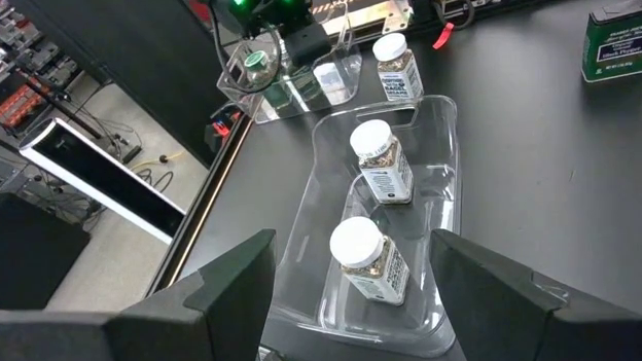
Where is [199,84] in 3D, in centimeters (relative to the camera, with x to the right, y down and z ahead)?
(-65.8, -51.7, 180.4)

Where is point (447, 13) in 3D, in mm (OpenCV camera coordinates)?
(228, -302, 600)

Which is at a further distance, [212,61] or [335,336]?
[212,61]

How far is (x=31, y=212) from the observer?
6.849ft

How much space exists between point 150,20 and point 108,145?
6.332ft

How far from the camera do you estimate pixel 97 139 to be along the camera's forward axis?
3094 mm

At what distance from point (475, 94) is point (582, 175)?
18.5 centimetres

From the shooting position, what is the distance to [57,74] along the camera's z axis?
405.8 centimetres

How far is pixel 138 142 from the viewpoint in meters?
3.030

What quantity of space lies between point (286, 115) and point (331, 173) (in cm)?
26.3

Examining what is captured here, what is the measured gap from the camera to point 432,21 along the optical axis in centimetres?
60.7

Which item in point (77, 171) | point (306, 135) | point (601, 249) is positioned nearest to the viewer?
point (601, 249)

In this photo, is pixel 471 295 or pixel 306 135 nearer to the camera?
pixel 471 295

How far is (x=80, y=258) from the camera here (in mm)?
2280

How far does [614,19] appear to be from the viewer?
341 mm

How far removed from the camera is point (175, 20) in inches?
64.19

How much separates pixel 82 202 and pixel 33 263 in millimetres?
758

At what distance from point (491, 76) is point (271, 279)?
0.502 meters

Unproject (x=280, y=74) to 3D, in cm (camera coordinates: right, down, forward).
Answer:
(-7.1, -18.6, 58.8)

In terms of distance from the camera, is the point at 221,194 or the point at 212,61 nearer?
the point at 221,194

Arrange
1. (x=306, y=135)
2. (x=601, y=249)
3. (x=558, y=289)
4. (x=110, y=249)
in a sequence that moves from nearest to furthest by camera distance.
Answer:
(x=558, y=289), (x=601, y=249), (x=306, y=135), (x=110, y=249)

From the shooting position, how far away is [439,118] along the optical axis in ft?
1.228
